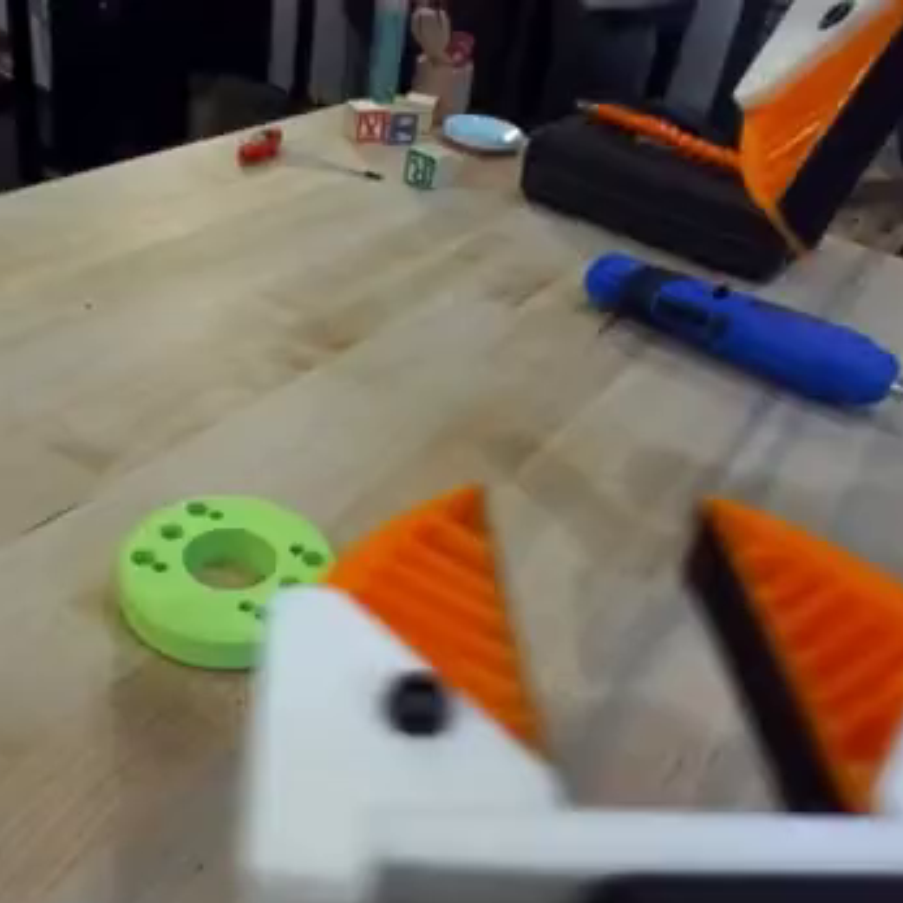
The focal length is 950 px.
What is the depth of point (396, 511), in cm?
45.8
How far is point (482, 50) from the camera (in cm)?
170.3
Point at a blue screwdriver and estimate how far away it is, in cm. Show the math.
Location: (740, 323)
Edge pixels: (586, 281), (894, 386)
Size in pixels = sqrt((894 - 586)^2 + (386 - 281)^2) = 325 px
Real size: about 20.4 cm
Distance = focal length * real size / size in pixels = 950 * 20.4 / 325 = 59.6 cm
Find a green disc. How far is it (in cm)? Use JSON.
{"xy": [219, 571], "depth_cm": 40.4}
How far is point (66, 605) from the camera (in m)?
0.38
